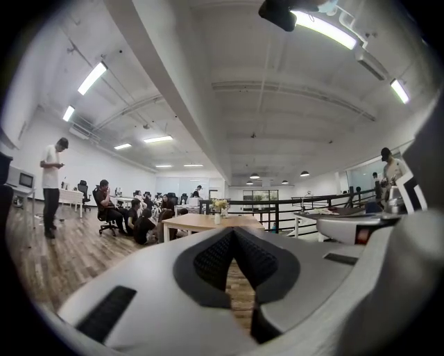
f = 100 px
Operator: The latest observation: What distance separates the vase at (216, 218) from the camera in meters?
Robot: The camera is 1.27 meters from the vase at (216, 218).
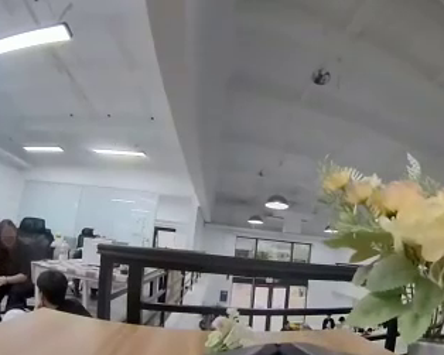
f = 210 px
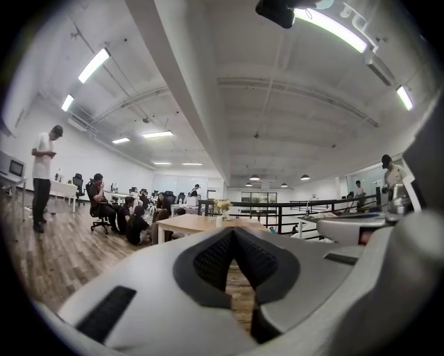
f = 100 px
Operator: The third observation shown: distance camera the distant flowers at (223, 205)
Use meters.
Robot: Depth: 1.18 meters.
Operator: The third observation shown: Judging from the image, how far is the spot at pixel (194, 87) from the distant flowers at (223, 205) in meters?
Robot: It comes to 1.51 meters.
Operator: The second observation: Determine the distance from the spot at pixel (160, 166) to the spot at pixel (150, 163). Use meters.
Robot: Close to 0.26 meters.
